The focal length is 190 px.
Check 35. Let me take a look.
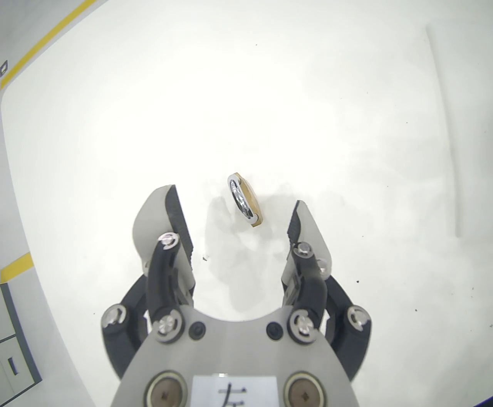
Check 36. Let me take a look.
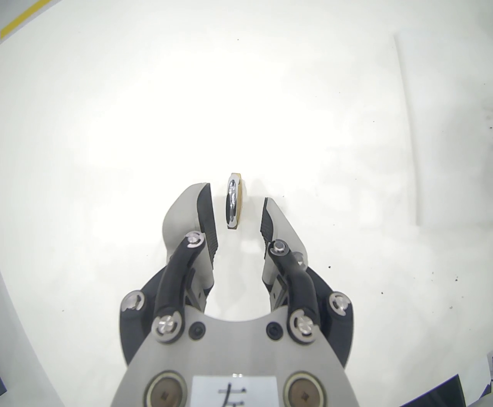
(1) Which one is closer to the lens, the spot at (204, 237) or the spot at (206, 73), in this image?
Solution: spot at (204, 237)
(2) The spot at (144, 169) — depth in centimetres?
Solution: 18.8
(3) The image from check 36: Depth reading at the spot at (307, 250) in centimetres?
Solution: 17.7
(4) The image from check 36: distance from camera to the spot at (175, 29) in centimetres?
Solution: 18.5
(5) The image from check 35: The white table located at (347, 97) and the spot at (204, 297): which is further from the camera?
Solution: spot at (204, 297)
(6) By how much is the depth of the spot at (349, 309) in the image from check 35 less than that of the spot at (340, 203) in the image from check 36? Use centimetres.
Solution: 10.0
